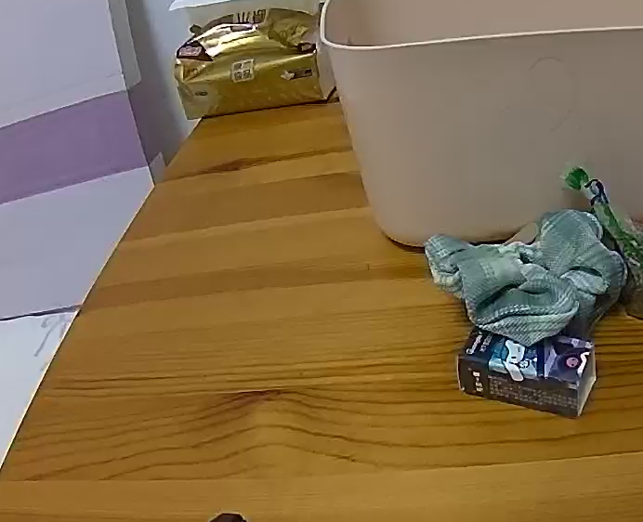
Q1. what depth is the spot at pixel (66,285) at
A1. approx. 33.4 in

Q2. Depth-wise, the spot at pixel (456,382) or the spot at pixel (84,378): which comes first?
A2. the spot at pixel (456,382)

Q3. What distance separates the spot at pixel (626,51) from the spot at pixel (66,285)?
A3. approx. 29.5 in

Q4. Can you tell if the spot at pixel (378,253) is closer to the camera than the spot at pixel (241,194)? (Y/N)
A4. Y

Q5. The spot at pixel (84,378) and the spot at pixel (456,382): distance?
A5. approx. 7.6 in

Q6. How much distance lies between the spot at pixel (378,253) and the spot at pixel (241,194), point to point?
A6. approx. 5.1 in

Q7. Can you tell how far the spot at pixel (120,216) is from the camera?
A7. approx. 31.1 in

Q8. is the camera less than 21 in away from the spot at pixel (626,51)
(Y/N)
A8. Y

